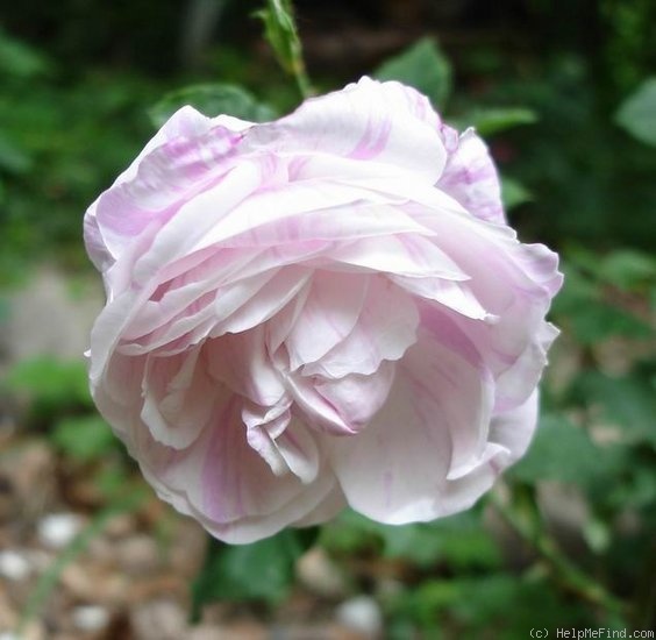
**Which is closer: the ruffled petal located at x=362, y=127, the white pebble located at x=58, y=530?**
The ruffled petal

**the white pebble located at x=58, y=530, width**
Approximately 1.9 cm

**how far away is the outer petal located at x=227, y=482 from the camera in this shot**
Approximately 23.7 cm

